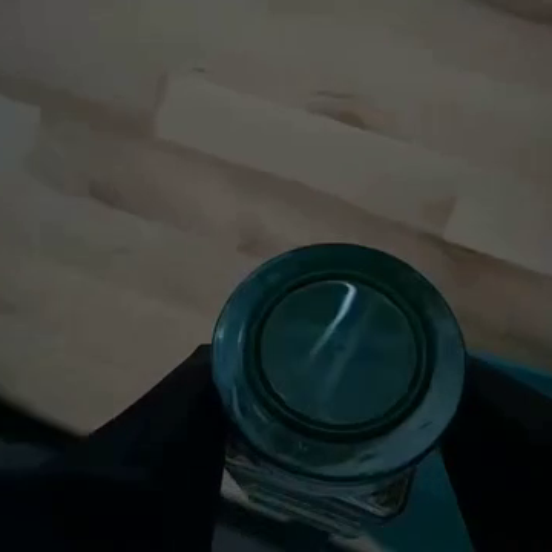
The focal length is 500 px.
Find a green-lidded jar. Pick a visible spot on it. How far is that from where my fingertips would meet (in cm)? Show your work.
Where the fingertips would meet: at (337, 365), depth: about 10.9 cm
Green-lidded jar: at (341, 350), depth: about 8.2 cm
Forward = object depth - fingertip depth = 8.2 - 10.9 = -2.7 cm
Right of the fingertips: about -0.2 cm
Down from the fingertips: about -0.7 cm
Distance = sqrt(forward^2 + right^2 + down^2) = sqrt((-2.7)^2 + (-0.2)^2 + (-0.7)^2) = 2.8 cm
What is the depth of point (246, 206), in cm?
30.9
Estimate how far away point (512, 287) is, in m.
0.288
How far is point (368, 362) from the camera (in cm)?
8.1
